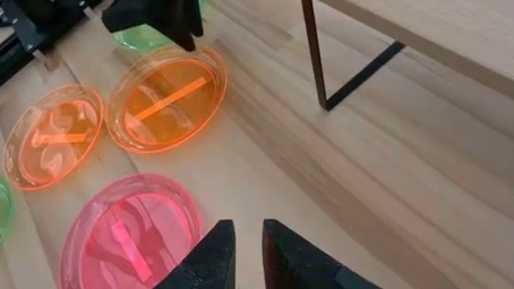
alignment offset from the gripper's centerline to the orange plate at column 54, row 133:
left by 22.9 centimetres / down by 6.9 centimetres
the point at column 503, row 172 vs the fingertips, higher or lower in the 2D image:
higher
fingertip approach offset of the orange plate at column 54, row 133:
38.1 centimetres
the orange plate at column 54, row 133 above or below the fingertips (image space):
above
